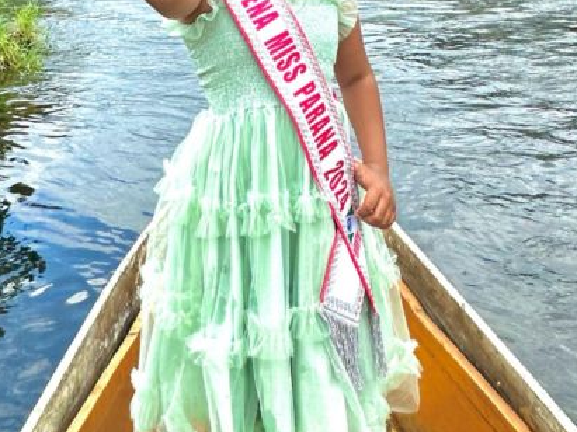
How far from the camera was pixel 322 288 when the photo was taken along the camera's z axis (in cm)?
183

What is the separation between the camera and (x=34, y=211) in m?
5.85

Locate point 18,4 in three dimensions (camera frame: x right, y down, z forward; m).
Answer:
(-5.72, -4.48, 16.79)

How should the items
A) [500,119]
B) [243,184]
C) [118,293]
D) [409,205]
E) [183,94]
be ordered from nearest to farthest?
[243,184]
[118,293]
[409,205]
[500,119]
[183,94]

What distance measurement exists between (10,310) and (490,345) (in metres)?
2.79

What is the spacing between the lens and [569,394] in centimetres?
373

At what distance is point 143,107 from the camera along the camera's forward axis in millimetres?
9008

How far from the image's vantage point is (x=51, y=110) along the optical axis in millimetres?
8648

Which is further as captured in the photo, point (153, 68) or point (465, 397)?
point (153, 68)

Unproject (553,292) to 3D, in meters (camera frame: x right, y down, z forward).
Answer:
(1.48, 0.42, 4.66)

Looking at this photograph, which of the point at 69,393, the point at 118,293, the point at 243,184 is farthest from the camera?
the point at 118,293

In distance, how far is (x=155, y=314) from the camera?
1.85m

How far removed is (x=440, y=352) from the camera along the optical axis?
112 inches

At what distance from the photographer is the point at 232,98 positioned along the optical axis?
1846 mm

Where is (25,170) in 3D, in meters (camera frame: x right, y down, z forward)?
(-2.18, -0.38, 6.68)

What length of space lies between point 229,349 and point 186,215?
309 millimetres

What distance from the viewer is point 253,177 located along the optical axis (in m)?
1.80

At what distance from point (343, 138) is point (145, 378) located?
712 mm

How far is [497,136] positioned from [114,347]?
525 cm

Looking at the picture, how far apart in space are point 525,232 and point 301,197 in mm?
3957

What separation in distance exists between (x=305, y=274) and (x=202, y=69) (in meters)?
0.52

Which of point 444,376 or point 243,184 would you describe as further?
point 444,376

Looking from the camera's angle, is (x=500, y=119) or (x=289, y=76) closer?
(x=289, y=76)
